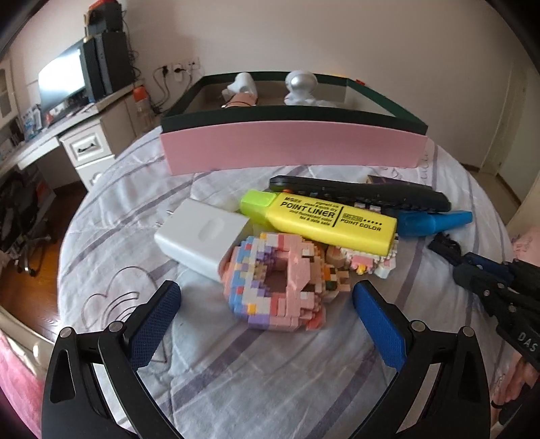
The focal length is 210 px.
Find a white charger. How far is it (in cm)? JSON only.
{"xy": [199, 235], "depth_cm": 11.1}
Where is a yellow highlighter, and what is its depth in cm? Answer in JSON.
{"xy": [319, 220], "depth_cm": 10.6}
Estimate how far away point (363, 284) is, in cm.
9.7
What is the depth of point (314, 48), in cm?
87.8
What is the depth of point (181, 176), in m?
0.177
